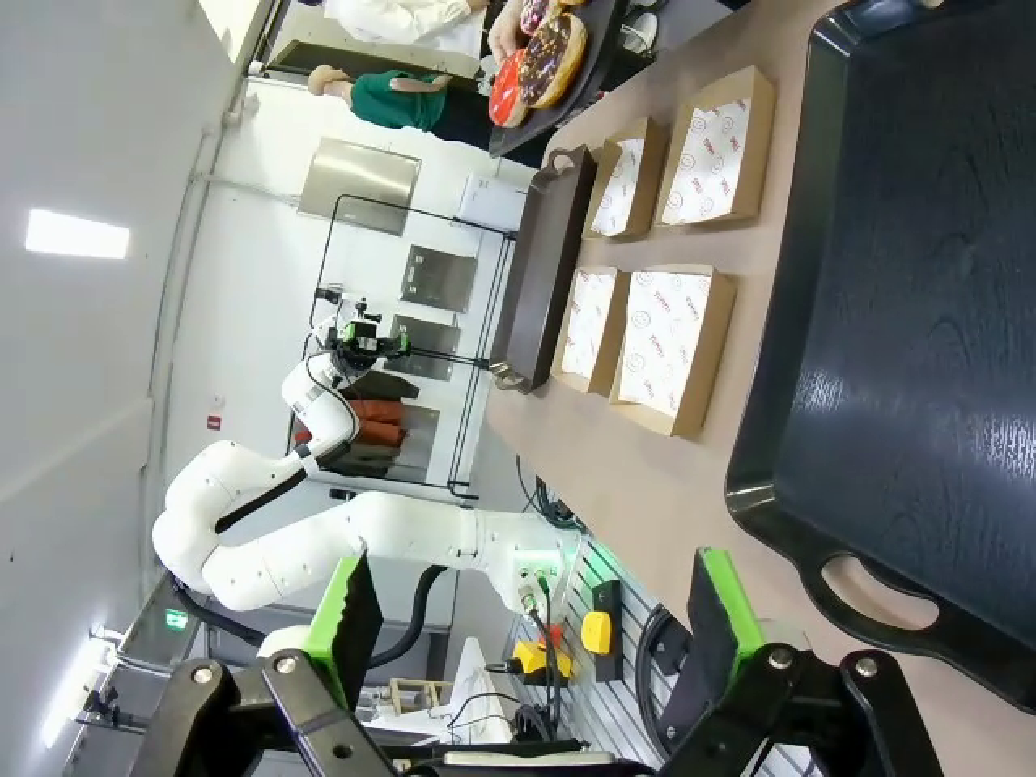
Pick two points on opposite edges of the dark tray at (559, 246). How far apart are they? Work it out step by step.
Actual size: about 40.1 cm
Edges: (514, 387), (570, 151)
Apparent size = sqrt((570 - 514)^2 + (387 - 151)^2) = 243 px
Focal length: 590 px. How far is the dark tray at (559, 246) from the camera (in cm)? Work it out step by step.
Depth = focal length * actual size / apparent size = 590 * 40.1 / 243 = 97.4 cm
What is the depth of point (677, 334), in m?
0.494
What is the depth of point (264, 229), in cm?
391.6
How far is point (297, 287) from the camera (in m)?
4.050
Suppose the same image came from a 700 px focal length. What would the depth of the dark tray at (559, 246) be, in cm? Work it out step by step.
Depth = focal length * actual size / apparent size = 700 * 40.1 / 243 = 115.5 cm
